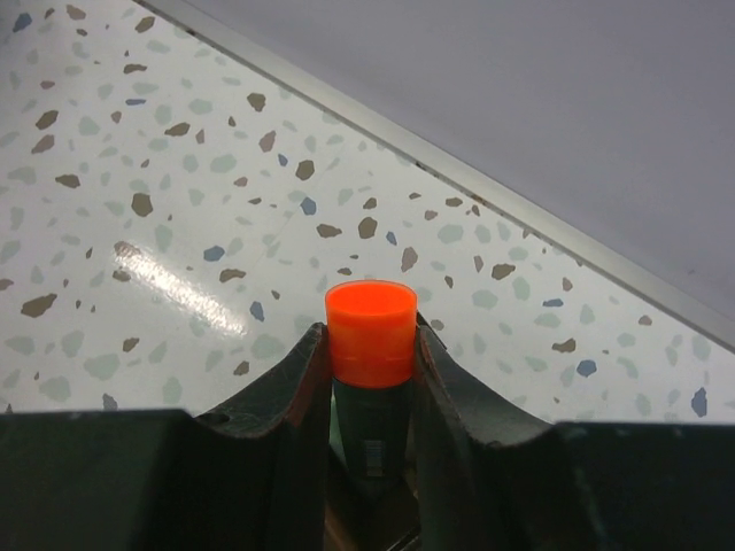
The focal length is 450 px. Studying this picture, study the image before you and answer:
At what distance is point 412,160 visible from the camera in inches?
15.24

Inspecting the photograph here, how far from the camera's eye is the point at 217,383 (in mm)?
318

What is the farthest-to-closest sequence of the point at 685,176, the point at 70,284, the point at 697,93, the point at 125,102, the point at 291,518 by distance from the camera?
the point at 125,102, the point at 70,284, the point at 685,176, the point at 697,93, the point at 291,518

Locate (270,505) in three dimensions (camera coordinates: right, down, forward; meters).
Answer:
(-0.014, 0.030, 0.060)

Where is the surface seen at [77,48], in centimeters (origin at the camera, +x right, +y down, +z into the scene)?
(-25.8, -20.2, 38.5)

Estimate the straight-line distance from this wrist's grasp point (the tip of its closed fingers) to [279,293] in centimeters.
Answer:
20.3

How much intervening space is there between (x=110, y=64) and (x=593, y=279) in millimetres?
443

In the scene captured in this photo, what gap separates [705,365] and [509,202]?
0.650ft

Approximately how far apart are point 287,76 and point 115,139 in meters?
0.153

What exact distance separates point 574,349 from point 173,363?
29.6 cm

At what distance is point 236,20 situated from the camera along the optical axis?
0.402m

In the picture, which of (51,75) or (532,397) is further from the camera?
(51,75)

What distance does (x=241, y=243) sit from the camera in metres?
0.348

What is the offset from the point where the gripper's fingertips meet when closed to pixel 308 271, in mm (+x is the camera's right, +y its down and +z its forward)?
(-51, -26, 196)

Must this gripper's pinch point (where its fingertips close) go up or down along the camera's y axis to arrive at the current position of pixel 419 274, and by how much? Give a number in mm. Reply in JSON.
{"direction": "up", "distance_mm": 24}

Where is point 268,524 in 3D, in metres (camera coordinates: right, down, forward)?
(-0.015, 0.033, 0.062)

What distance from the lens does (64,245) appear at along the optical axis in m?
0.338

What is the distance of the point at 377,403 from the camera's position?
0.136 metres

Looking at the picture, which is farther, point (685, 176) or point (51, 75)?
point (51, 75)

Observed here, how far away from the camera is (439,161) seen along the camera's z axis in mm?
392

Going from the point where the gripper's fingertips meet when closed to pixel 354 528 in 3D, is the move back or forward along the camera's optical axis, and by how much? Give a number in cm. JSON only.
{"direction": "forward", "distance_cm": 3.2}

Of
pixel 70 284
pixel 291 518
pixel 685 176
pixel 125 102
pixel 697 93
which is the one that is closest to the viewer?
pixel 291 518

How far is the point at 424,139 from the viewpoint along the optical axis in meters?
0.396

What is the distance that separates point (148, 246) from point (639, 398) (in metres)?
0.388

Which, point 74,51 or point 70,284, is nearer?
point 70,284

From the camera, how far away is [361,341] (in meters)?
0.126

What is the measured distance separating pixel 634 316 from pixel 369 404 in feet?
0.982
